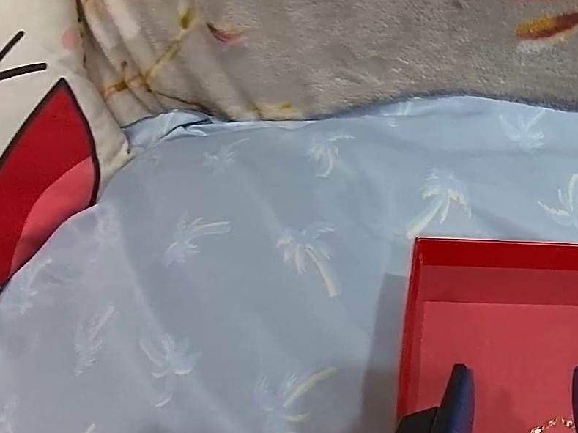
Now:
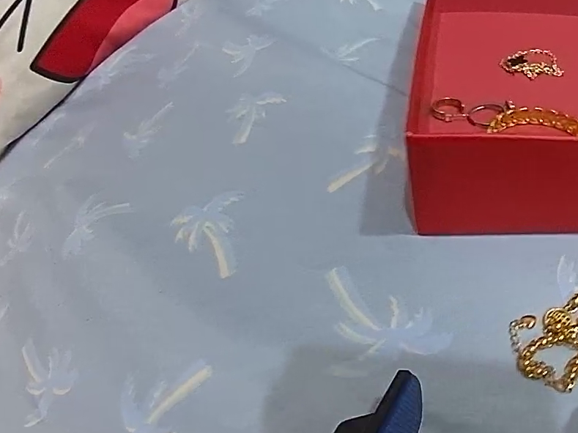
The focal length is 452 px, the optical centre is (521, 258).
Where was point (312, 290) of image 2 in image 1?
out of view
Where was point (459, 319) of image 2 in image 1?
out of view
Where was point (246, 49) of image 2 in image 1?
[166, 352]
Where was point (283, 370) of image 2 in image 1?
out of view
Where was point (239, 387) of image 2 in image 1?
out of view
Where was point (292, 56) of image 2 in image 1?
[223, 396]
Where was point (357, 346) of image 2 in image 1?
out of view
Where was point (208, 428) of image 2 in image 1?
out of view
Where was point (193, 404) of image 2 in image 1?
out of view
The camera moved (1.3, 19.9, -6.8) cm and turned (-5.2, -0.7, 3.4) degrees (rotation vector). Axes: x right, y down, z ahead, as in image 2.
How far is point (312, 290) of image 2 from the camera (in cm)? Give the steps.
Match in image 1: out of view, so can't triangulate
Estimated depth ≈ 15.3 cm
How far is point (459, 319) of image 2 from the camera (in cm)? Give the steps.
Match in image 1: out of view, so can't triangulate
Estimated depth ≈ 15.3 cm
